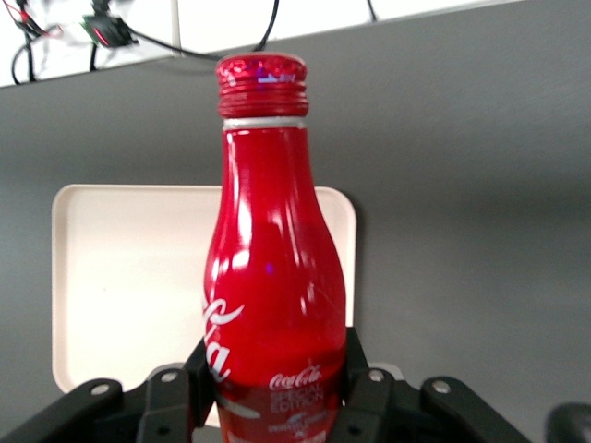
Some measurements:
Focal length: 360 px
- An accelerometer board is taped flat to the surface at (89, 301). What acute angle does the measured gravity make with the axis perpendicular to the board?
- 1°
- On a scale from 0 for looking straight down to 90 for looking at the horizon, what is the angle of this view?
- 15°
